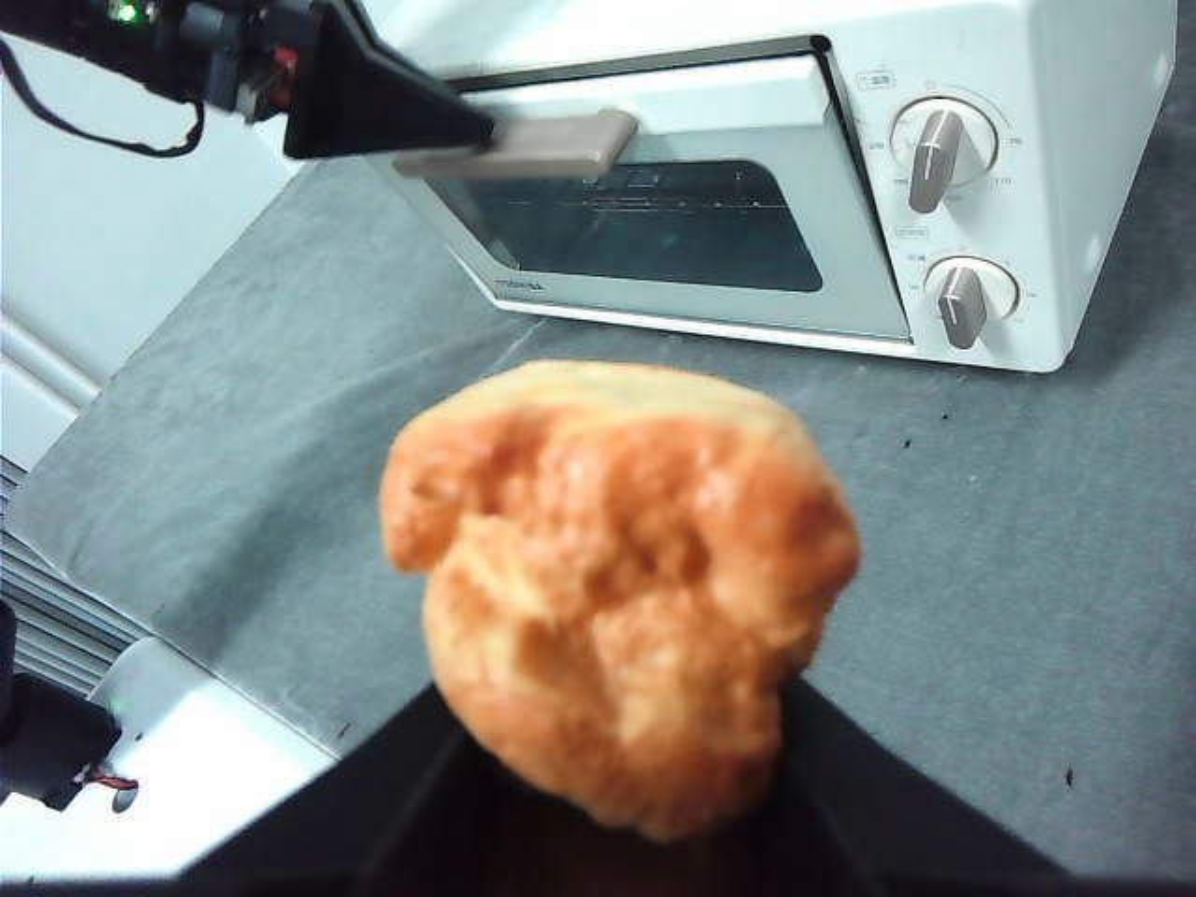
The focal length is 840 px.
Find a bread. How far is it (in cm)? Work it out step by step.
Location: (632, 531)
Edge pixels: (382, 487), (808, 660)
Apparent size = sqrt((808 - 382)^2 + (660 - 487)^2) = 460 px
Physical size ≈ 4.8 cm
Depth = focal length * physical size / apparent size = 840 * 4.8 / 460 = 8.8 cm
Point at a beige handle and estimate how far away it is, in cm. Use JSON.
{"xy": [583, 144], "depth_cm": 35.2}
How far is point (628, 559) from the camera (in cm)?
8.1
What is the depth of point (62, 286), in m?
1.405
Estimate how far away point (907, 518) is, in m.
0.389
